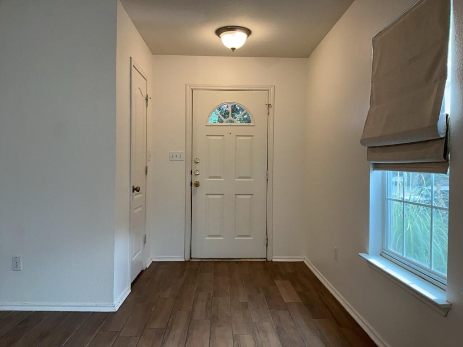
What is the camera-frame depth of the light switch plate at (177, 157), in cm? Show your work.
Edges: (169, 156), (184, 156)
True size parallel to the image plane ~ 18.4 cm
Size in pixels = 184 - 169 = 15 px
Focal length ~ 360 px
Distance = focal length * true size / size in pixels = 360 * 18.4 / 15 = 441.6 cm
